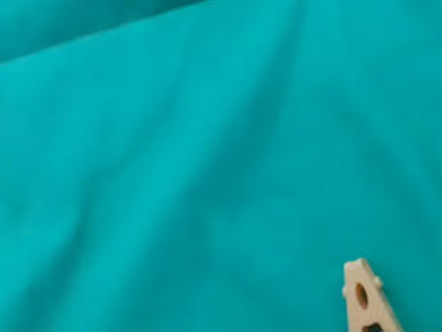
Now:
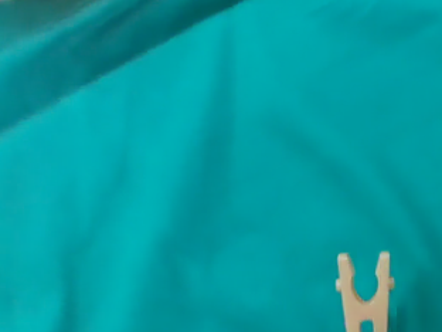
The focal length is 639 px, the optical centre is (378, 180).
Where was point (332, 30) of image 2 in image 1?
[409, 13]
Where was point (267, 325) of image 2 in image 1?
[274, 297]
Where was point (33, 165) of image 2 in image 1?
[79, 83]
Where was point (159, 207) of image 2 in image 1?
[194, 153]
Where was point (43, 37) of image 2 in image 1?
out of view
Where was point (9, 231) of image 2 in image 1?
[38, 144]
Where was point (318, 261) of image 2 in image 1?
[341, 243]
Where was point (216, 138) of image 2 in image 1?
[267, 96]
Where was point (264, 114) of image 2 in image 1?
[321, 82]
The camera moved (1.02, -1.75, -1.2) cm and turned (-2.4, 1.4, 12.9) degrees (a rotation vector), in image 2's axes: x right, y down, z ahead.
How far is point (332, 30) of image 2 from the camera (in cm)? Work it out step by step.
In image 1: (409, 13)
Lens distortion: small
Corrected for the turn = (409, 13) rotated by (2.4, -1.4, -12.9) degrees = (352, -17)
Disparity in y = -17 - 30 = -47 px
Pixels from centre = -17 - 180 = -197 px
Depth = (focal length · move down - pixels from centre · move ahead) / disparity = (639 · (-1.75) - (-197) · (-1.2)) / (-47) = (-1118.25 - 236.4) / (-47) = -1354.65 / (-47) = 28.8 cm
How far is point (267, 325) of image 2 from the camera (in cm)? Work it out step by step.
In image 1: (274, 297)
Lens distortion: small
Corrected for the turn = (274, 297) rotated by (2.4, -1.4, -12.9) degrees = (285, 292)
Disparity in y = 292 - 325 = -33 px
Pixels from centre = 292 - 180 = 112 px
Depth = (focal length · move down - pixels from centre · move ahead) / disparity = (639 · (-1.75) - 112 · (-1.2)) / (-33) = (-1118.25 - (-134.4)) / (-33) = -983.85 / (-33) = 29.8 cm
